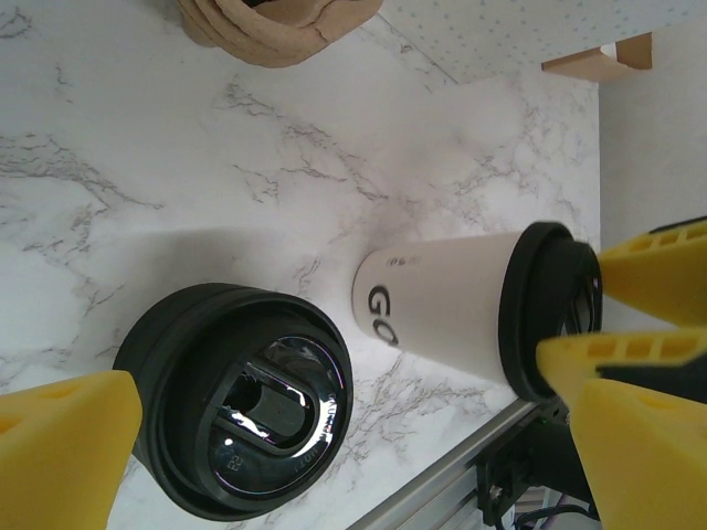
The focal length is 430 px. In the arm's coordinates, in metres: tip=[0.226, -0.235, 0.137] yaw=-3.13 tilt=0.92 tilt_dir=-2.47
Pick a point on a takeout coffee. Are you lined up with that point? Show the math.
Takeout coffee: pixel (442, 315)
Going straight down, the gripper lands at: (206, 349)
Offset right in the image ≈ 0.116 m
Offset up in the image ≈ 0.004 m
Image right, in the arm's axes = (cos(yaw), sin(yaw)) = (cos(-3.13), sin(-3.13)) = (-1.000, -0.012)
Image up, in the arm's axes = (-sin(yaw), cos(yaw)) = (0.012, -1.000)
Move = offset right * image right + offset up * image up = 0.116 * (-1.000, -0.012) + 0.004 * (0.012, -1.000) = (-0.116, -0.005) m
Target = tip + move = (0.226, -0.235) + (-0.116, -0.005) = (0.110, -0.240) m
Length of the move = sqrt((-0.116)^2 + (-0.005)^2) = 0.116 m
Lined up (within 0.02 m)? 0.116 >= 0.02, so no
